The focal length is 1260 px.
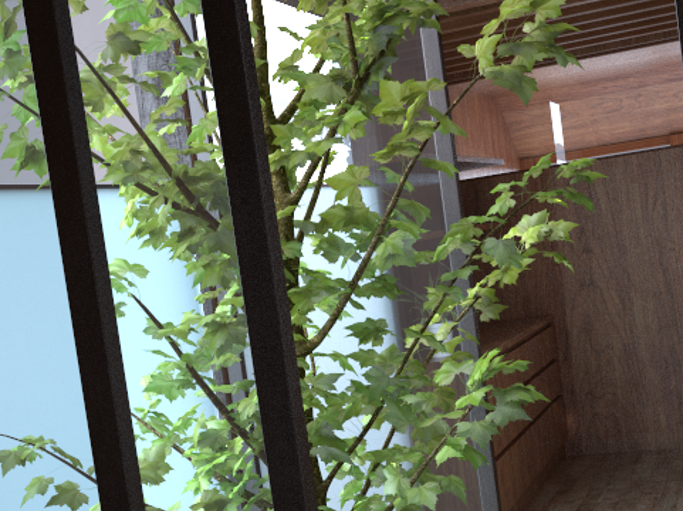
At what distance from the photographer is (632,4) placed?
5.69 metres

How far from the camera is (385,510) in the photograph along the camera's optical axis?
2521mm

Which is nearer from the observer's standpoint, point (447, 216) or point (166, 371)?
point (166, 371)

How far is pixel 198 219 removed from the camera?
1.63 meters

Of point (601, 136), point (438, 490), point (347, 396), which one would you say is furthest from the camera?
point (601, 136)

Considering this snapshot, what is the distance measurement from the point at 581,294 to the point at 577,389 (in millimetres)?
507

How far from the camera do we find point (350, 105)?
250cm

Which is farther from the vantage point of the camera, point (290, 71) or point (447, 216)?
point (447, 216)

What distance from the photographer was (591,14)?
5747 mm

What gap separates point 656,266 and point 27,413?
541cm

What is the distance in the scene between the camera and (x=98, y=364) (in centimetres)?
162

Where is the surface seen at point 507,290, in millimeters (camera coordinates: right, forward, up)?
(887, 6925, -194)

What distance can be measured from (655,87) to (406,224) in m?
4.76

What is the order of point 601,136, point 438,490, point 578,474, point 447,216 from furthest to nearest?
point 601,136 > point 578,474 > point 447,216 > point 438,490

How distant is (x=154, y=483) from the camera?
5.49 feet

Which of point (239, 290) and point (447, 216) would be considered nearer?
point (239, 290)

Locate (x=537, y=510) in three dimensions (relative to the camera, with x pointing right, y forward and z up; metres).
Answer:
(0.87, 5.65, -1.14)

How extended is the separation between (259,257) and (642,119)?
17.8ft

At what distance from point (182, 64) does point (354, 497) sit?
115cm

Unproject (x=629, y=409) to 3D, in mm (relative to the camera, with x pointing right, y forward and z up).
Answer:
(1506, 6759, -816)

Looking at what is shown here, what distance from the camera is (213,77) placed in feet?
5.24

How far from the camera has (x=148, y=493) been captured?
1676 millimetres

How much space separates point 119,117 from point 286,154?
110cm
